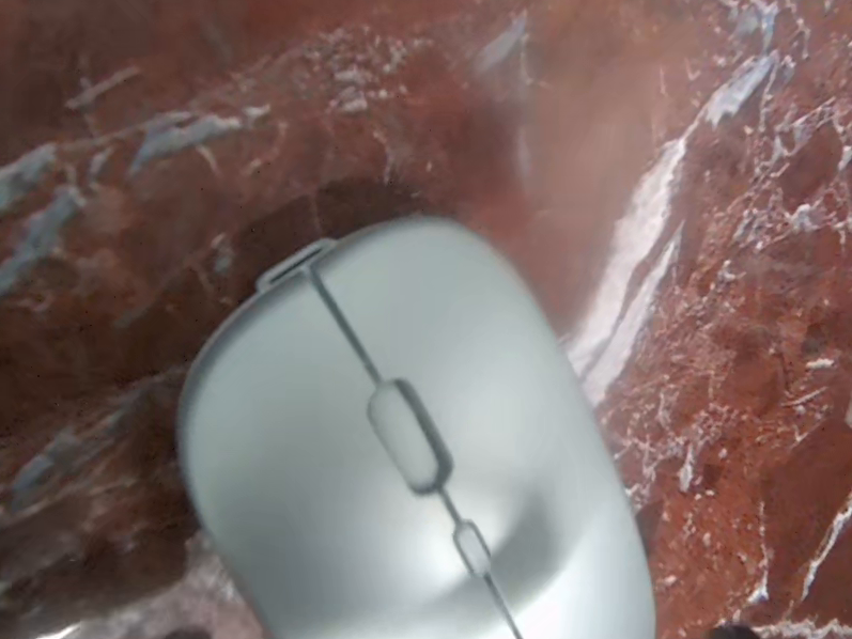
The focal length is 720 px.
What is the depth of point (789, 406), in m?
0.17
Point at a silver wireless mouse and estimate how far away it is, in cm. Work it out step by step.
Position in the image: (403, 482)
Opposite edges: (264, 624), (596, 421)
Size in the image = √((596 − 264)² + (624 − 421)²) = 389 px
Physical size ≈ 5.3 cm
Depth = focal length × physical size / size in the image = 720 × 5.3 / 389 = 9.8 cm
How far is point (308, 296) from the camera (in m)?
0.09
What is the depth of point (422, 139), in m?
0.11
